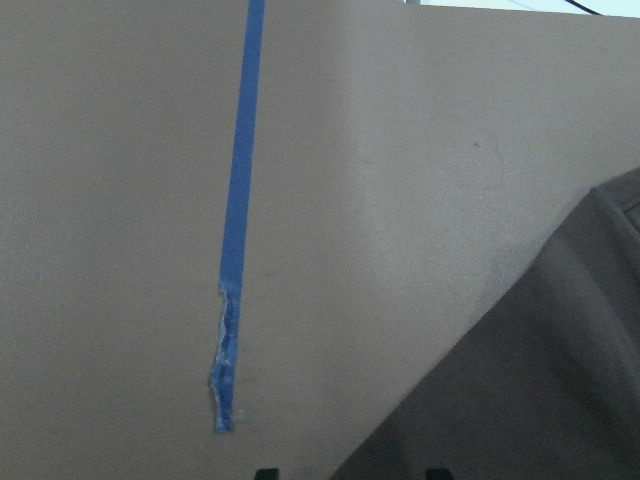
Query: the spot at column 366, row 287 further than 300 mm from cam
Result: nope
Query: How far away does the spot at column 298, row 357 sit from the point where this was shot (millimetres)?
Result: 185 mm
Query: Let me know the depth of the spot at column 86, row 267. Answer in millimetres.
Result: 199 mm
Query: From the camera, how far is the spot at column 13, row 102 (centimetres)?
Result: 24.0 cm
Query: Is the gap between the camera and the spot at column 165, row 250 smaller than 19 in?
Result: yep
